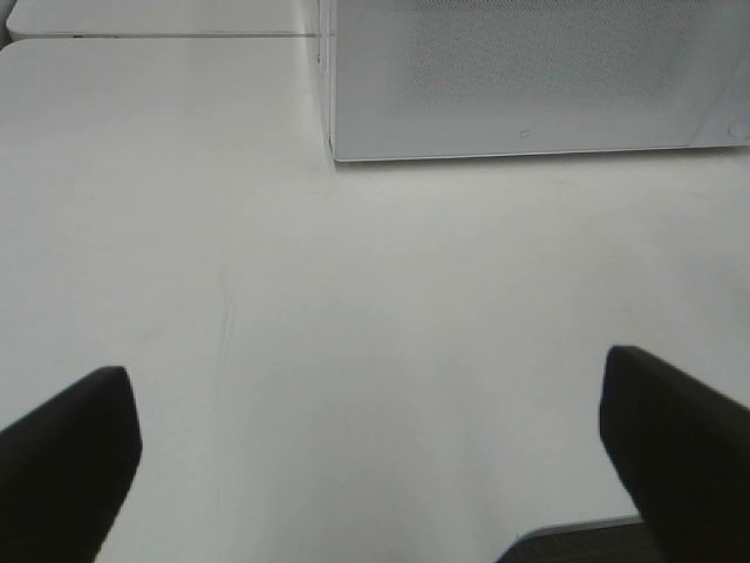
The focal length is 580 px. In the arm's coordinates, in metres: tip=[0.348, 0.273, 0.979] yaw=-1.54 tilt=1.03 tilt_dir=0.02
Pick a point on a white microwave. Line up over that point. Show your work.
White microwave: pixel (428, 79)
Where the gripper would land: below the image
Gap right in the image ≈ 0.053 m
Gap up in the image ≈ 0.347 m
Image right, in the arm's axes = (cos(yaw), sin(yaw)) = (cos(-1.54), sin(-1.54)) = (0.031, -1.000)
Image up, in the arm's axes = (-sin(yaw), cos(yaw)) = (1.000, 0.031)
Move = gap right · image right + gap up · image up = 0.053 · (0.031, -1.000) + 0.347 · (1.000, 0.031) = (0.349, -0.042) m
Goal = tip + move = (0.348, 0.273) + (0.349, -0.042) = (0.697, 0.231) m
Distance to move = √(0.349² + (-0.042)²) = 0.352 m
Lined up to begin with (within 0.02 m)? 0.352 ≥ 0.02, so no
